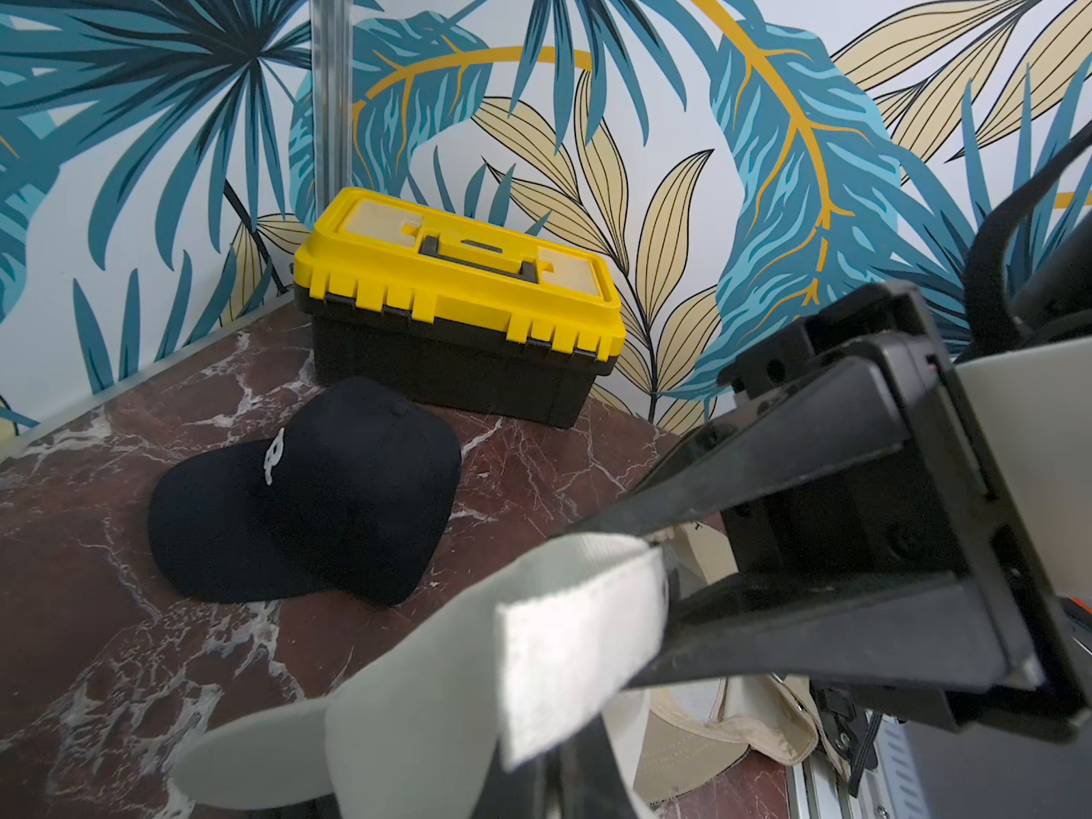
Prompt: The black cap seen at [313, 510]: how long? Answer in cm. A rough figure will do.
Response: 24

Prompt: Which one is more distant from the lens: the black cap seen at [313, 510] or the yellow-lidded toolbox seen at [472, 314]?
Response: yellow-lidded toolbox

